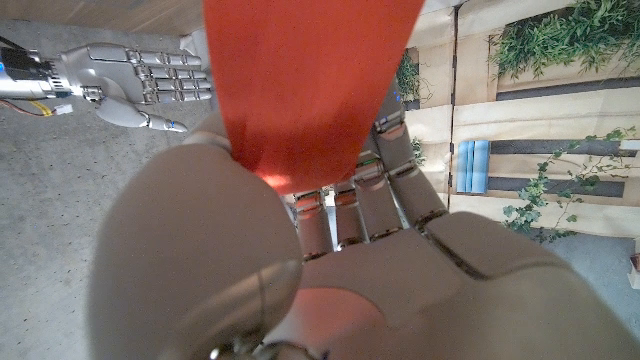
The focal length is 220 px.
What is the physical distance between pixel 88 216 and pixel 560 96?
4.051 ft

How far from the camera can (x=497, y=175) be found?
1.700ft

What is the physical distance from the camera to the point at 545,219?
0.485 m

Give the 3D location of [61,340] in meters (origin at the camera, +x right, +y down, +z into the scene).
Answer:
(-0.791, 0.435, 0.689)

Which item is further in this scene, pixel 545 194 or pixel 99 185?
pixel 99 185

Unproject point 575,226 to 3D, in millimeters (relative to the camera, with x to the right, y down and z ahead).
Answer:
(535, 75, 461)

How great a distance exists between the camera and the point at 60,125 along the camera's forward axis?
637mm

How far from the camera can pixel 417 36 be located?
0.496 metres

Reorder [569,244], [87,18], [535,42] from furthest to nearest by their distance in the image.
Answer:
[87,18], [569,244], [535,42]

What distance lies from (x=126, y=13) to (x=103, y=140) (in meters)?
0.359

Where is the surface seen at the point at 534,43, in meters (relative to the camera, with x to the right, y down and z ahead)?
(0.398, -0.243, 0.408)

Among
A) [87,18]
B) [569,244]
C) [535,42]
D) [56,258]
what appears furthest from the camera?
[56,258]

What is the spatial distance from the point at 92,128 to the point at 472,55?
1048mm

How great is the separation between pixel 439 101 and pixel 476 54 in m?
0.101

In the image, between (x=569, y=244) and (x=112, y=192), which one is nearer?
(x=569, y=244)

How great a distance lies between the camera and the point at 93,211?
710 mm

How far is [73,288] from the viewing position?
2.276 feet

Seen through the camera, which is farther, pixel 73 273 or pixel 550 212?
pixel 73 273

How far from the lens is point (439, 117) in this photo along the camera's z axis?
538 mm

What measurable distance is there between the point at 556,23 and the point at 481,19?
11.3cm

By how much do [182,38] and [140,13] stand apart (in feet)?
0.838

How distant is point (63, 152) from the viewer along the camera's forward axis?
0.649m

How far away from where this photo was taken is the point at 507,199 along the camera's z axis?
51.6cm
